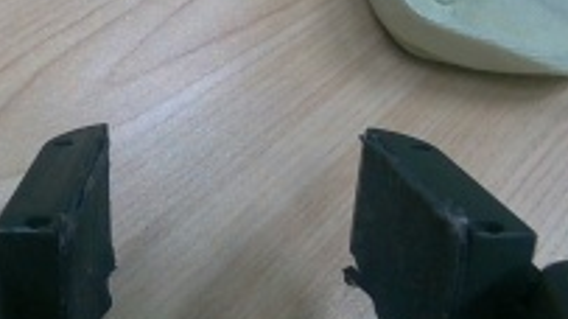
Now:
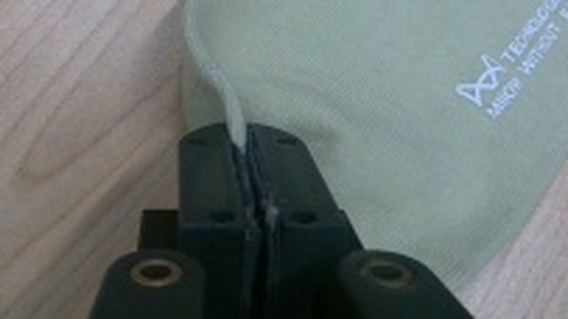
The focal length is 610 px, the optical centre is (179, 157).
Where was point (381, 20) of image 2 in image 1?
out of view
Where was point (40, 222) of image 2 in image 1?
[266, 11]
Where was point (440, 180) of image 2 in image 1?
[552, 30]
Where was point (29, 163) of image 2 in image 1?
out of view
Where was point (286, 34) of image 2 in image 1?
out of view
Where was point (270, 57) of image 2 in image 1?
out of view
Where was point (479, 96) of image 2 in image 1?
out of view
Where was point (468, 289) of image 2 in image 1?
out of view
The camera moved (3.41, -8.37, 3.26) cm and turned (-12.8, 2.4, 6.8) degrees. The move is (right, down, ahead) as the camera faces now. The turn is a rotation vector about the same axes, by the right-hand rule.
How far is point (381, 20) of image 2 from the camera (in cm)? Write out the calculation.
Same point in image 1: out of view, so can't triangulate
Estimated depth ~ 12.8 cm
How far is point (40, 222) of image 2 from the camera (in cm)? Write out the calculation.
Same point in image 1: (266, 11)
Lens distortion: small
Without the rotation = (266, 11) rotated by (12.8, -2.4, -6.8) degrees = (219, -151)
Disparity in y = -151 - 222 = -373 px
Pixels from centre = -151 - 157 = -308 px
Depth = (focal length * move down - pixels from centre * move ahead) / disparity = (610 * (-8.37) - (-308) * 3.26) / (-373) = (-5105.7 - (-1004.08)) / (-373) = -4101.62 / (-373) = 11.0 cm
